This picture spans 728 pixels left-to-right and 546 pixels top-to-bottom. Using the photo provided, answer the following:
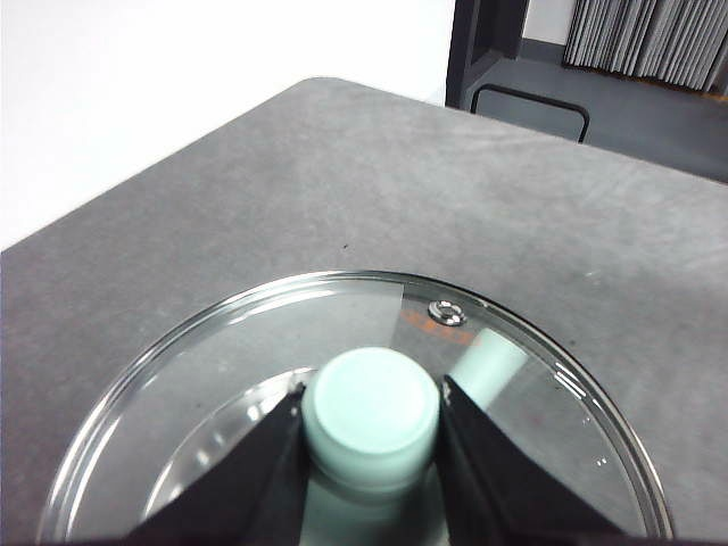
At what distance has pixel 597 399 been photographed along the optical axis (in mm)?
161

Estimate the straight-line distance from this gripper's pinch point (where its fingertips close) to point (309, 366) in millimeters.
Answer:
70

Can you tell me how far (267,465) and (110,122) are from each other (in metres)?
0.61

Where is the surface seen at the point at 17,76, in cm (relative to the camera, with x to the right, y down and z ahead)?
(-32.7, -18.1, 47.5)

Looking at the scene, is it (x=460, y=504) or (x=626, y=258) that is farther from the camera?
(x=626, y=258)

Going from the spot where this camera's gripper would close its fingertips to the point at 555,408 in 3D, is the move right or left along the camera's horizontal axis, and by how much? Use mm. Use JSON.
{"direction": "right", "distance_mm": 63}

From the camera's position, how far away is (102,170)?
59.8 centimetres

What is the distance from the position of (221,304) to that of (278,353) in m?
0.03

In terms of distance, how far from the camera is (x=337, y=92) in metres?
0.84

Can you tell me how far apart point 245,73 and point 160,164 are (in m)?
0.19

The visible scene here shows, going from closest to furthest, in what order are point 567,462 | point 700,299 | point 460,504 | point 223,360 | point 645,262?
point 460,504 < point 223,360 < point 567,462 < point 700,299 < point 645,262

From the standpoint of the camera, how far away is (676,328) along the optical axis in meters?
0.49

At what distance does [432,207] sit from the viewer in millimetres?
616

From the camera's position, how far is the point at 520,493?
75 mm

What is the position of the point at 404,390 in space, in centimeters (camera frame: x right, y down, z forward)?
(0.7, 2.5, 10.9)

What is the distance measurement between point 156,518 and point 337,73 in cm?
98.1

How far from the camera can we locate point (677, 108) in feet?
8.99

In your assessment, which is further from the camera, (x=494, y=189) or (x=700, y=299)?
(x=494, y=189)

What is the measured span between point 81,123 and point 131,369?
1.627 ft

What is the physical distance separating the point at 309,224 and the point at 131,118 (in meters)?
0.25

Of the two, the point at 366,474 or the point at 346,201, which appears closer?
the point at 366,474

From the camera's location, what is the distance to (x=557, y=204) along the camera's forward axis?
0.63 meters

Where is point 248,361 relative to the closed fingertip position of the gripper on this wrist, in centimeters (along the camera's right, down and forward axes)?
(-4.4, 0.1, 5.6)

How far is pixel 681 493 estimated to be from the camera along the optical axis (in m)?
0.37

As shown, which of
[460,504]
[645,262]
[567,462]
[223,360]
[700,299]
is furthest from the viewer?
[645,262]

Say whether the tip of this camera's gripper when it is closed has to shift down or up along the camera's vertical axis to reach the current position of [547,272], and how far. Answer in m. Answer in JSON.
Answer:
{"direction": "up", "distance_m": 0.031}

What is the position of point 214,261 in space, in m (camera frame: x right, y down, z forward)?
(-0.162, -0.013, 0.529)
